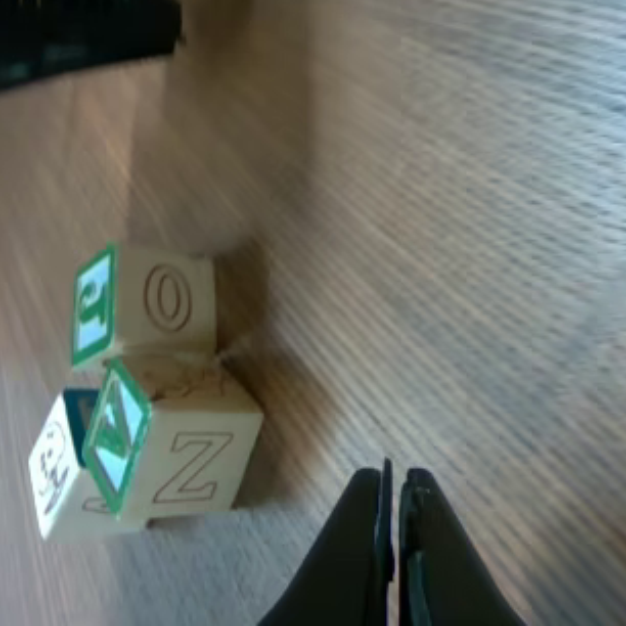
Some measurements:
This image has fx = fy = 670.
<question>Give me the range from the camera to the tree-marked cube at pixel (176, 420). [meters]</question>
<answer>0.150</answer>
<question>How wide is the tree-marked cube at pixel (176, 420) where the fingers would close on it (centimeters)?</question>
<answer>3.9</answer>
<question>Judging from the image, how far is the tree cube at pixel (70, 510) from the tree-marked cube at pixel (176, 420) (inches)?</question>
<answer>2.2</answer>
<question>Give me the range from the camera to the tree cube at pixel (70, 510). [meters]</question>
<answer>0.177</answer>
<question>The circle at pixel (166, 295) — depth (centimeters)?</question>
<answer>18.0</answer>
